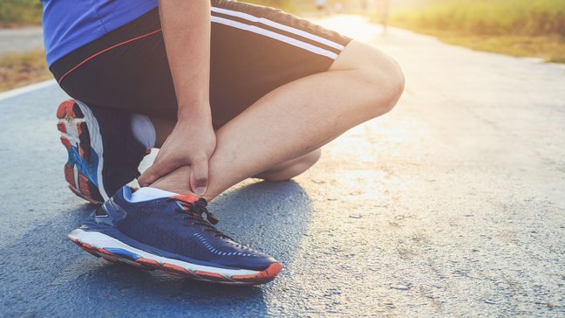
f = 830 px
The blue and red sole at (168, 263) — how long is it? Answer in meters. Digits only.
0.277
For the blue running shoe at (172, 240), is its width over 0.044 m? Answer yes or no.
yes
Tell me how long the blue running shoe at (172, 240) is, end to end. Answer in meters. Digits only.
0.276
Find the depth of the blue and red sole at (168, 263). Answer in meters. Digits only.
1.108
